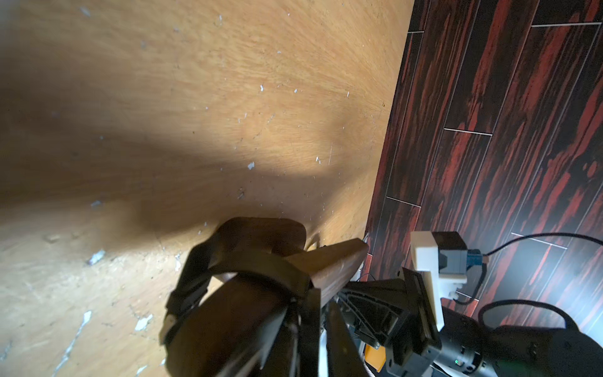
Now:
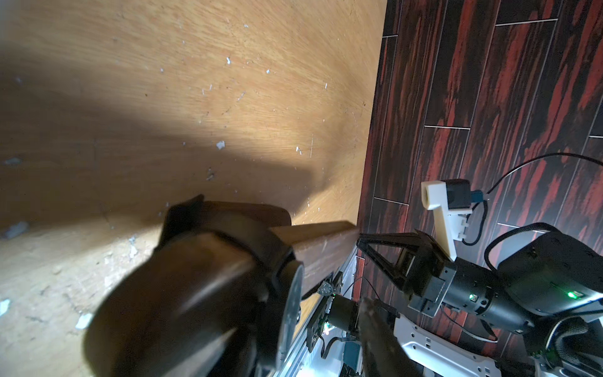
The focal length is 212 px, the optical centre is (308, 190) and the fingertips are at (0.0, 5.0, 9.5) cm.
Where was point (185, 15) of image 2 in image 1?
[228, 54]
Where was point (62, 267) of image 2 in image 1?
[126, 283]
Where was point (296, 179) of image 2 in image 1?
[314, 187]
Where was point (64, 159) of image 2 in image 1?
[131, 196]
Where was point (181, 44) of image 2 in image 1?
[223, 81]
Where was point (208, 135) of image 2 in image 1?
[241, 158]
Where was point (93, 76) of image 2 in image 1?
[154, 124]
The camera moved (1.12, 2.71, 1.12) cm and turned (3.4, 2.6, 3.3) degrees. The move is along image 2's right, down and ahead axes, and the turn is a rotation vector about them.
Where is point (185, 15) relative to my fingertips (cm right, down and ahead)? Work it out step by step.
Same point in image 1: (228, 54)
Lens distortion: small
With the camera's turn undone = (228, 54) rotated by (-3.4, -2.6, -3.3) degrees = (213, 74)
Parallax in y = 74 − 15 = 59 px
Pixels from centre = 74 − 190 = -116 px
Depth = (focal length × move down − pixels from centre × move ahead) ÷ parallax = (212 × 2.71 − (-116) × 1.12) ÷ 59 = (574.52 − (-129.92)) ÷ 59 = 704.44 ÷ 59 = 11.9 cm
Right of the camera ≈ -6.9 cm
Down from the camera ≈ -9.3 cm
From the fingertips = (right, down, depth) − fingertips = (-6.9, -9.3, 11.9) − (0.0, 5.0, 9.5) = (-6.9, -14.3, 2.4) cm
Between the fingers? no
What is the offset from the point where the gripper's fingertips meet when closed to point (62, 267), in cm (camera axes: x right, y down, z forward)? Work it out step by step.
Same point in image 1: (126, 283)
Lens distortion: small
With the camera's turn undone = (126, 283) rotated by (-3.4, -2.6, -3.3) degrees = (109, 314)
Parallax in x = 109 − 62 = 47 px
Pixels from centre = 109 − 308 = -199 px
Depth = (focal length × move right − pixels from centre × move ahead) ÷ parallax = (212 × 1.12 − (-199) × 1.12) ÷ 47 = (237.44 − (-222.88)) ÷ 47 = 460.32 ÷ 47 = 9.8 cm
Right of the camera ≈ -11.5 cm
Down from the camera ≈ 3.3 cm
From the fingertips = (right, down, depth) − fingertips = (-11.5, 3.3, 9.8) − (0.0, 5.0, 9.5) = (-11.5, -1.7, 0.3) cm
Between the fingers? no
